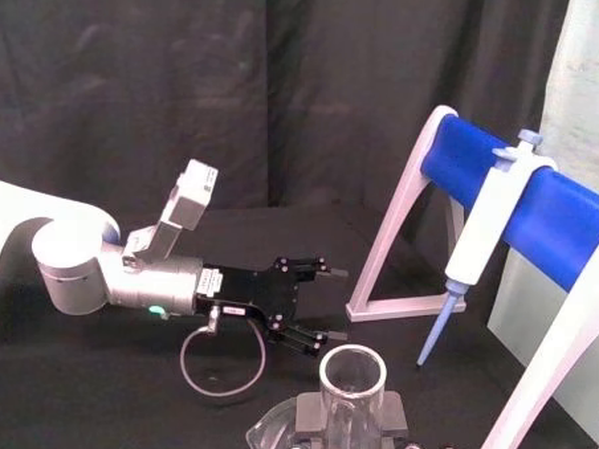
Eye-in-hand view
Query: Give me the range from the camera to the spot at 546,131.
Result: 92.9 cm
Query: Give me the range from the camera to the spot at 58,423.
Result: 49.4 cm
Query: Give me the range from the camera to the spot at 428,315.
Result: 69.4 cm
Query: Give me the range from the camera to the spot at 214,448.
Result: 47.9 cm
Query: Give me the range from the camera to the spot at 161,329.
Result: 62.8 cm
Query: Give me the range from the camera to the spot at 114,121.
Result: 83.3 cm
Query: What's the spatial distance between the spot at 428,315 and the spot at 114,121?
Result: 56.3 cm
